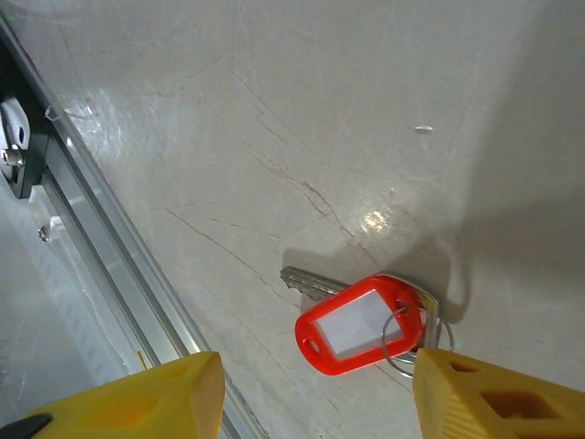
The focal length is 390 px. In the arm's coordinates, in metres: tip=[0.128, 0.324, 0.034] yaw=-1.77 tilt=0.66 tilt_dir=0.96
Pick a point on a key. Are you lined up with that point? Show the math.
Key: at (360, 324)
Spot straight below the gripper: (367, 331)
Offset right in the picture ~ -0.002 m
Offset up in the picture ~ 0.002 m
Picture right, in the arm's axes = (cos(yaw), sin(yaw)) = (cos(-1.77), sin(-1.77)) = (-0.198, -0.980)
Picture up, in the arm's axes = (-sin(yaw), cos(yaw)) = (0.980, -0.198)
Move = offset right * picture right + offset up * picture up = -0.002 * (-0.198, -0.980) + 0.002 * (0.980, -0.198) = (0.002, 0.002) m
Goal = tip + move = (0.128, 0.324) + (0.002, 0.002) = (0.130, 0.326) m
Length of the move = sqrt(0.002**2 + 0.002**2) = 0.003 m
Lined up (within 0.02 m)? 0.003 < 0.02, so yes
